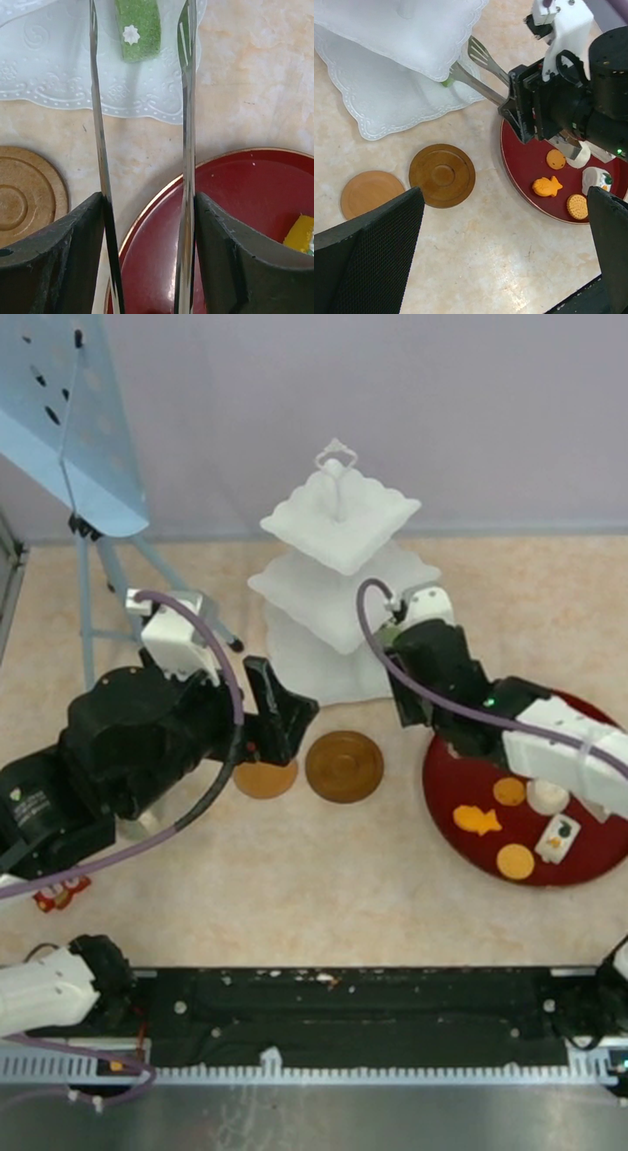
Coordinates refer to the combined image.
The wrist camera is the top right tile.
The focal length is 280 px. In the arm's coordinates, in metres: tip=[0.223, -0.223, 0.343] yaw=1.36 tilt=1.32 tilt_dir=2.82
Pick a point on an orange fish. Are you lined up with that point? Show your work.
Orange fish: pixel (547, 186)
Where the gripper would land if lowered vertically: (426, 253)
Offset right in the image ~ 0.201 m
Offset up in the image ~ 0.121 m
Image right, in the arm's axes = (cos(yaw), sin(yaw)) = (cos(1.36), sin(1.36)) = (0.209, 0.978)
Image up, in the arm's axes = (-sin(yaw), cos(yaw)) = (-0.978, 0.209)
Move = offset right * image right + offset up * image up = 0.201 * (0.209, 0.978) + 0.121 * (-0.978, 0.209) = (-0.076, 0.222) m
Goal = tip + move = (0.223, -0.223) + (-0.076, 0.222) = (0.147, -0.001) m
Distance to move = sqrt((-0.076)**2 + 0.222**2) = 0.235 m
Lined up (within 0.02 m)? 0.235 >= 0.02, so no
